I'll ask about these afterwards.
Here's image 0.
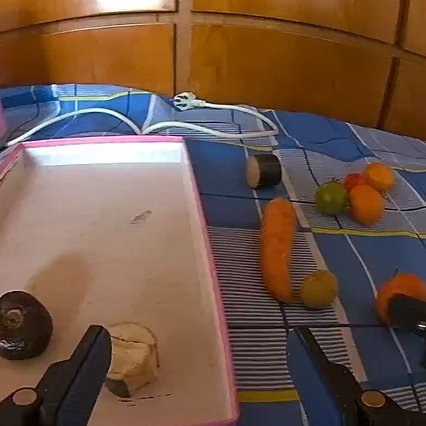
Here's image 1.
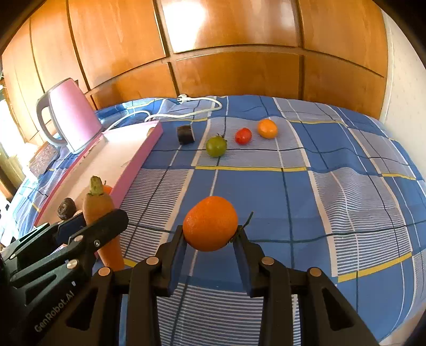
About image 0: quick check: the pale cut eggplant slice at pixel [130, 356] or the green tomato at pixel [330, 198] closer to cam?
It's the pale cut eggplant slice.
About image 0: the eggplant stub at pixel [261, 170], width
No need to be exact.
4 centimeters, roughly.
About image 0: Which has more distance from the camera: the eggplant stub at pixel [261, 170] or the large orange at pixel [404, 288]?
The more distant is the eggplant stub.
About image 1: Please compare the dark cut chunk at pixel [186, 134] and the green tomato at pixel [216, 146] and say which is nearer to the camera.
The nearer one is the green tomato.
